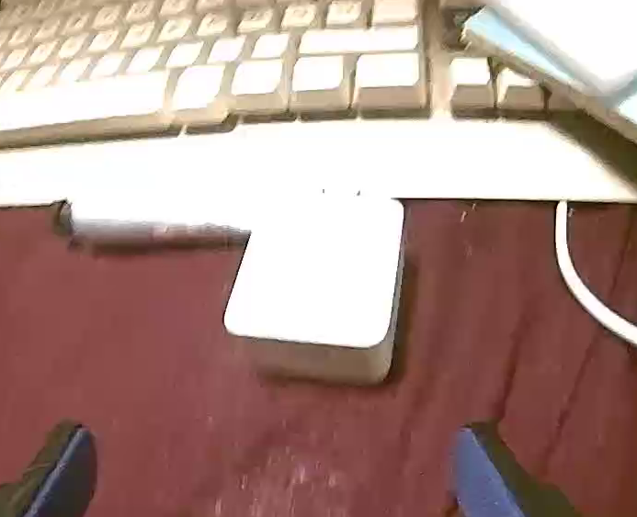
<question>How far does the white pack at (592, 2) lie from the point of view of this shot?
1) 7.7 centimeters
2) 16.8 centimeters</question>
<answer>2) 16.8 centimeters</answer>
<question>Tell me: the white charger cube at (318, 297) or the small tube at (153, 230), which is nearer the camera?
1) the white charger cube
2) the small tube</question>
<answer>1) the white charger cube</answer>
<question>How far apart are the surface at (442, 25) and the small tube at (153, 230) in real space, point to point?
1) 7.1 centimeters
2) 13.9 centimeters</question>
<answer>2) 13.9 centimeters</answer>
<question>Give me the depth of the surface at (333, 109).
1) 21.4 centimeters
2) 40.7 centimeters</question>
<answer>1) 21.4 centimeters</answer>
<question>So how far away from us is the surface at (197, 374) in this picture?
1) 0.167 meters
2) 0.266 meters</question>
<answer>1) 0.167 meters</answer>
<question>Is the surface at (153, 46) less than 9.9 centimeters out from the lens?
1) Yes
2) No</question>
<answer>2) No</answer>
